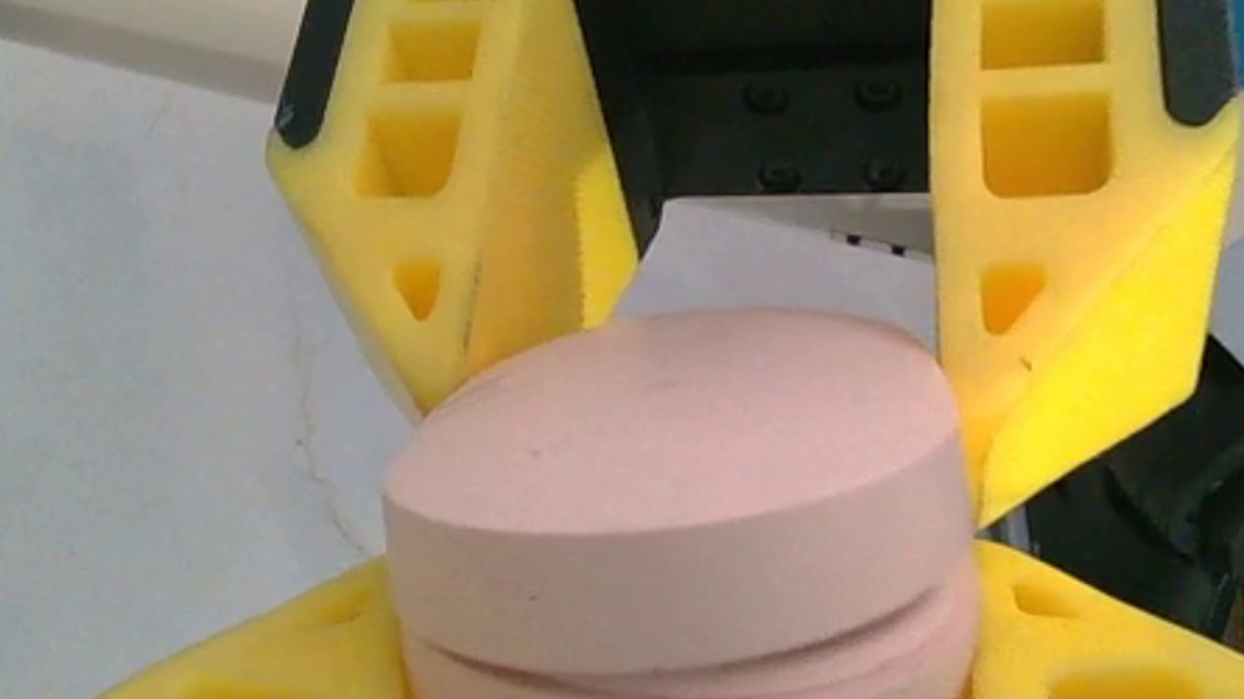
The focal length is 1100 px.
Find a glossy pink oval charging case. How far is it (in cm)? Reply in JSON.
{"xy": [677, 538], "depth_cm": 6.0}
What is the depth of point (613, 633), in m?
0.061
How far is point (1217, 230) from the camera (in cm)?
9.4
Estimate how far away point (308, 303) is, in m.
0.546
